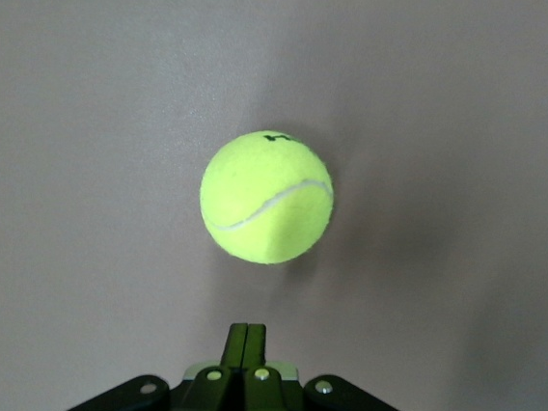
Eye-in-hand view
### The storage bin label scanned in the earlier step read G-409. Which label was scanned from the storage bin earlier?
G-409

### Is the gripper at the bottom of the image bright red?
No, the gripper is mainly black.

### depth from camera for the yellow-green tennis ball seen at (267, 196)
14.2 centimetres

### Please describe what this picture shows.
A yellow-green tennis ball rests on a plain grey surface, with a black gripper visible at the bottom edge.

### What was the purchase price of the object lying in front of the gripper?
The photo cannot show that.

